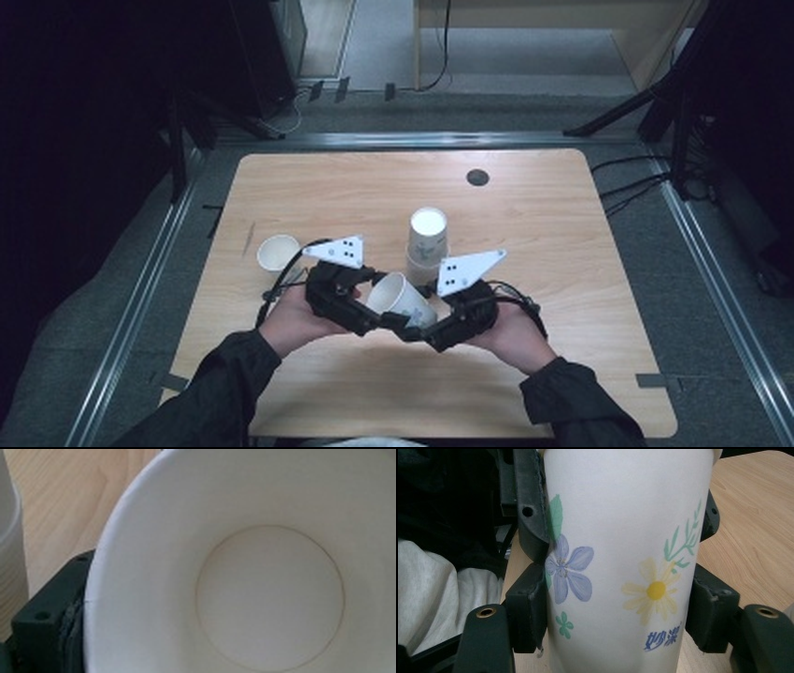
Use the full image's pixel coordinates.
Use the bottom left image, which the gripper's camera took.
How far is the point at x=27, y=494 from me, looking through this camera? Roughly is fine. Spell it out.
Thirty-one centimetres
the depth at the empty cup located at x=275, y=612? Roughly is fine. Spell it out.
Ten centimetres
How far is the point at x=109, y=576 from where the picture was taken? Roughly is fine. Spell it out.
Seven centimetres
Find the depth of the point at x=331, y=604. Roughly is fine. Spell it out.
Ten centimetres
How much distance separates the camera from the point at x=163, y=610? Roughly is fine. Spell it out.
Nine centimetres
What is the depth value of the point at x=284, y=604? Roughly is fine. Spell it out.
Ten centimetres
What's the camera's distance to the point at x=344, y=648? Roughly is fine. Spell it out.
Nine centimetres
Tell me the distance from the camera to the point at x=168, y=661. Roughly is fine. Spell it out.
Eight centimetres
